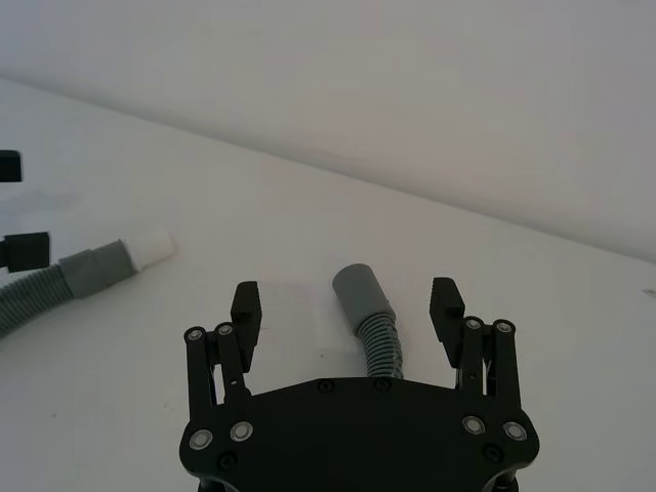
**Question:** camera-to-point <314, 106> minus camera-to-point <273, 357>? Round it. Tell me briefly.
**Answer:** The gap is 10 centimeters.

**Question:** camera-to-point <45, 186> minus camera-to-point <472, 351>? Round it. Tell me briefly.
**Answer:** The gap is 18 centimeters.

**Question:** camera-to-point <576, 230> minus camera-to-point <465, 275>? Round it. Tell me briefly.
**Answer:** The gap is 4 centimeters.

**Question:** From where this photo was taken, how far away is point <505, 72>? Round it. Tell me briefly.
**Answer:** Somewhere near 27 centimeters.

